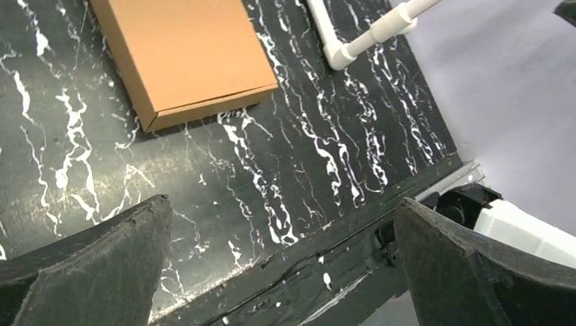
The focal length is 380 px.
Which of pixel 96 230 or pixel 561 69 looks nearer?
pixel 96 230

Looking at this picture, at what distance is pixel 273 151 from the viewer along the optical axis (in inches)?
22.37

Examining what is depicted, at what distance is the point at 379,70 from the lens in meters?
0.768

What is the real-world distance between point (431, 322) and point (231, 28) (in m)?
0.474

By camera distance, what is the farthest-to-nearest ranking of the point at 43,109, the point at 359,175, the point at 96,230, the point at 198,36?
1. the point at 359,175
2. the point at 198,36
3. the point at 43,109
4. the point at 96,230

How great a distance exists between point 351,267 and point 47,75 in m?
0.489

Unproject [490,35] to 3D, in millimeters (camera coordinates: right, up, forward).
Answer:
(412, 260, 755)

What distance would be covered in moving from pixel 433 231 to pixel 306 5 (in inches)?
26.23

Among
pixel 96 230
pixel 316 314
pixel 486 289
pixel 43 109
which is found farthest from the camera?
pixel 316 314

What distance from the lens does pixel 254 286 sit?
0.498 metres

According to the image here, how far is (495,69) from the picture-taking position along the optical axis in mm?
767

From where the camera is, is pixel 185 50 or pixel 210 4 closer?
pixel 185 50

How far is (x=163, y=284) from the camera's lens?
434 mm

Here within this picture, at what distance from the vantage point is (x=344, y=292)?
0.568 metres

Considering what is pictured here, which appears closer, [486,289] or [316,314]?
[486,289]

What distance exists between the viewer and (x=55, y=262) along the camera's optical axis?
80 millimetres

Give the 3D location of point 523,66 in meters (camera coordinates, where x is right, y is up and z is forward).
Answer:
(0.462, 0.189, 0.727)

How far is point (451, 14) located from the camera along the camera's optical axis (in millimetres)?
799

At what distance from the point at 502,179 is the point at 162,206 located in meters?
0.866

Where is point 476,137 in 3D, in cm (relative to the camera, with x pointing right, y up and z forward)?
(42.6, 5.7, 84.3)

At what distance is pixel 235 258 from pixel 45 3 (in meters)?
0.389

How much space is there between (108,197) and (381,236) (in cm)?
43.4

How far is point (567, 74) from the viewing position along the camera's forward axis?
2.223 feet
